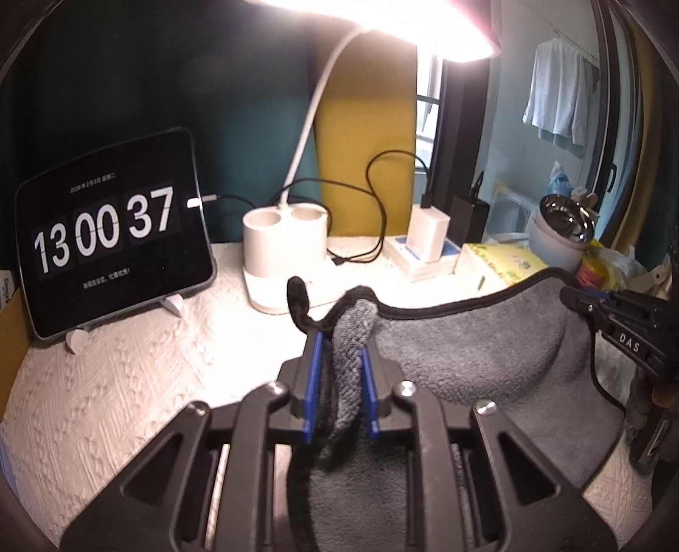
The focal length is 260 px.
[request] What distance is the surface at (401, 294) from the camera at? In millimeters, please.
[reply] 282 mm
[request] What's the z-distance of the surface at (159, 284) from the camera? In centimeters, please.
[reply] 22.0 cm
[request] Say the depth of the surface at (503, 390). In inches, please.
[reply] 4.1 in
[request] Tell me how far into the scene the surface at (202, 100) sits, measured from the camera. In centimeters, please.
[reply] 20.2 cm
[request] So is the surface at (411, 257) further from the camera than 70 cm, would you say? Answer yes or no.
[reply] no
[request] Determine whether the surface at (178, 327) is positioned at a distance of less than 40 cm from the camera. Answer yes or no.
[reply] yes
